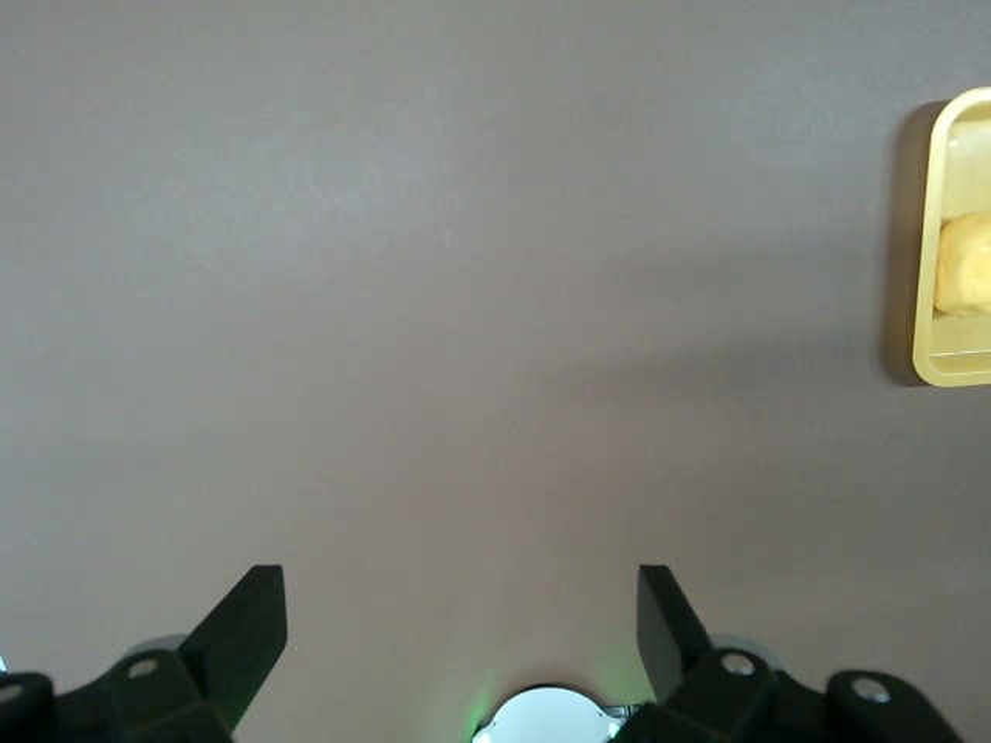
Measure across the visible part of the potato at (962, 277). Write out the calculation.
Physical size ≈ 8.7 cm
Opposite edges: (962, 217), (962, 315)
Size in pixels = 315 − 217 = 98 px
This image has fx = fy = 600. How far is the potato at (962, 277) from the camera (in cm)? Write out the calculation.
Depth = focal length × physical size / size in pixels = 600 × 8.7 / 98 = 53.3 cm
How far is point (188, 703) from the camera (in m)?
0.094
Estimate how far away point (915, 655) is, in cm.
65.8
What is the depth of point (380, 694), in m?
0.710
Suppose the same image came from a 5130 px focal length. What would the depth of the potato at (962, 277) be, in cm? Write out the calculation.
Depth = focal length × physical size / size in pixels = 5130 × 8.7 / 98 = 455.4 cm
